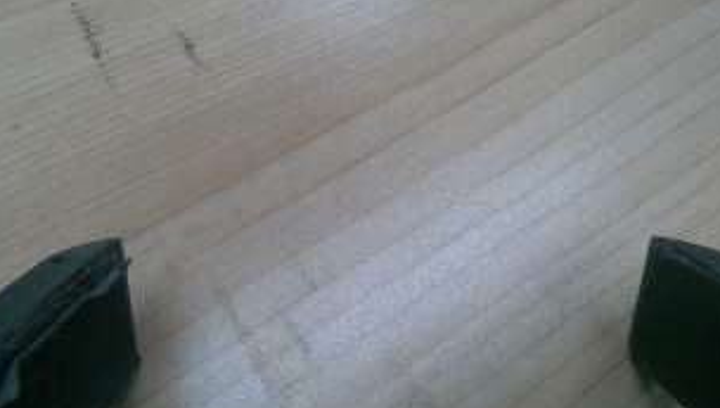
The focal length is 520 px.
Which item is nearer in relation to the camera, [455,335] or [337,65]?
[455,335]

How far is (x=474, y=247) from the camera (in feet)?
0.354

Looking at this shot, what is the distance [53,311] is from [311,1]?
0.351 feet

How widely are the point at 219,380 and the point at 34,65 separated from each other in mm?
94

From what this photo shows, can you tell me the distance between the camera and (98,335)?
0.071 metres

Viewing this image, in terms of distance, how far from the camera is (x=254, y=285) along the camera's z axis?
0.101 meters

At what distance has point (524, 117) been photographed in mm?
125

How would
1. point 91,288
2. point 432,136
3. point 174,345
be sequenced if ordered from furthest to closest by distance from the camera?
1. point 432,136
2. point 174,345
3. point 91,288

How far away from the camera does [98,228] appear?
0.105 metres

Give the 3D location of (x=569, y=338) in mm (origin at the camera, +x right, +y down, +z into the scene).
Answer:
(40, 26, 100)

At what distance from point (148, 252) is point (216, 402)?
0.034 m

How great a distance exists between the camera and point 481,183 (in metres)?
0.115

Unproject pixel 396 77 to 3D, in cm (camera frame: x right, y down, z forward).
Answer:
(0.9, -3.1, 12.9)

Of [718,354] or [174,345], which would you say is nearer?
[718,354]

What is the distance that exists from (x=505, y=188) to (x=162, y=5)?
0.332 ft

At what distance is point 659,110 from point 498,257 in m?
0.058

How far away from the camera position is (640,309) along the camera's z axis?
91 mm

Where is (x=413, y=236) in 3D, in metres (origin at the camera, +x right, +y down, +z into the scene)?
(0.011, 0.007, 0.108)

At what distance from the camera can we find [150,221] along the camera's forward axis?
10.7cm

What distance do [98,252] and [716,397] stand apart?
9.2 cm

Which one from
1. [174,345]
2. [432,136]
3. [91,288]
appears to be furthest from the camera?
[432,136]

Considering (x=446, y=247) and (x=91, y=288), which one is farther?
(x=446, y=247)

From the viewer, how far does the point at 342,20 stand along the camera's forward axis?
0.138m
